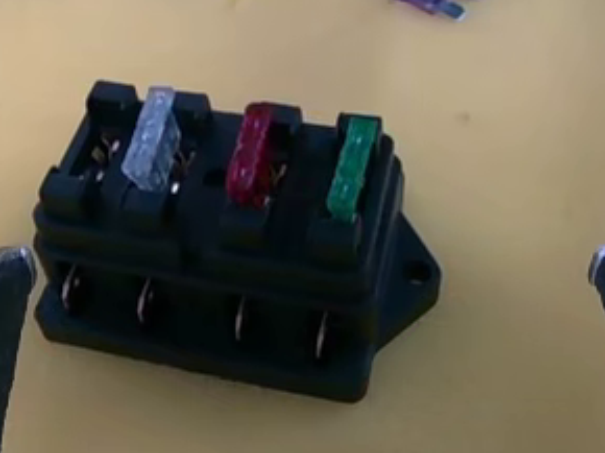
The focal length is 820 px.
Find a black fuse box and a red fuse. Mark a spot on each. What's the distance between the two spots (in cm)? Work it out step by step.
Black fuse box: at (274, 295), depth: about 13.5 cm
Red fuse: at (251, 159), depth: about 13.5 cm
Offset across the image: about 2.3 cm
Depth offset = 13.5 - 13.5 = 0.0 cm
Total distance = sqrt(offset across the image^2 + depth offset^2) = sqrt(2.3^2 + 0.0^2) = 2.3 cm
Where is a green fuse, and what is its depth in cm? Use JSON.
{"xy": [364, 128], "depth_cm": 13.7}
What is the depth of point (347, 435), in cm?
14.4
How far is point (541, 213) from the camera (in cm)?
16.9
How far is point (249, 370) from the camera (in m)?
0.14
